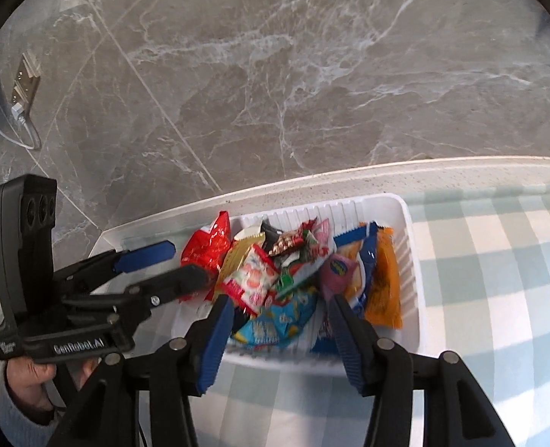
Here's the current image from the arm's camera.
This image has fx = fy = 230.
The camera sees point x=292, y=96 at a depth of twenty-one centimetres.
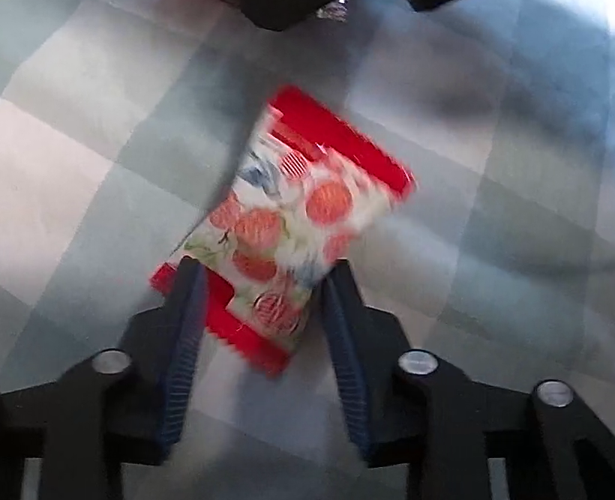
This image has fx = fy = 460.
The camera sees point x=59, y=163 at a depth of thirteen centimetres.
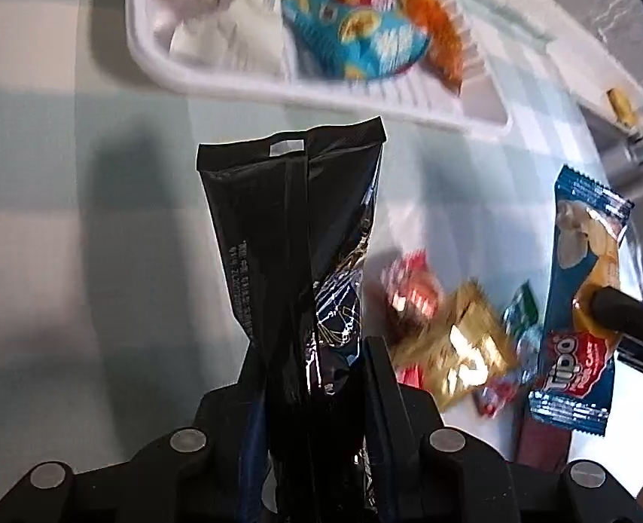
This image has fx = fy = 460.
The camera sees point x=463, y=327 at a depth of nineteen centimetres.
